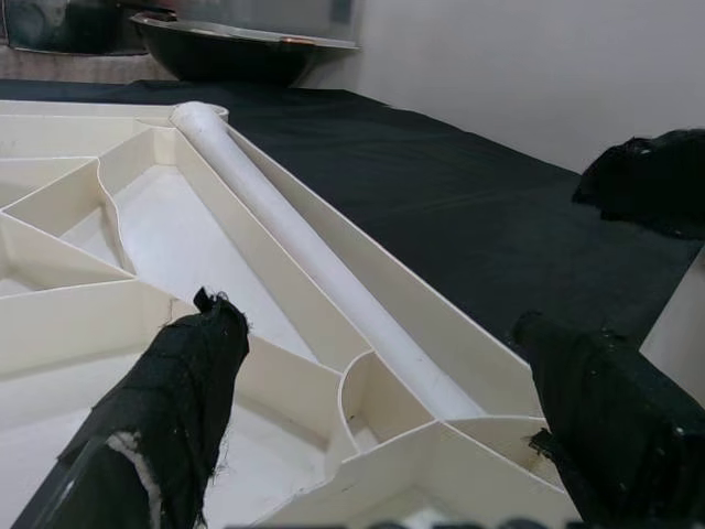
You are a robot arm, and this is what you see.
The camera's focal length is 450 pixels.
Between point (213, 420) and point (491, 219), the one more in the foreground is point (213, 420).
The camera is separated from point (38, 413) by 17 cm.
Of point (614, 271) and point (324, 258), the lower depth value goes to point (324, 258).
The z-distance from the camera to point (68, 28) is 87 cm.
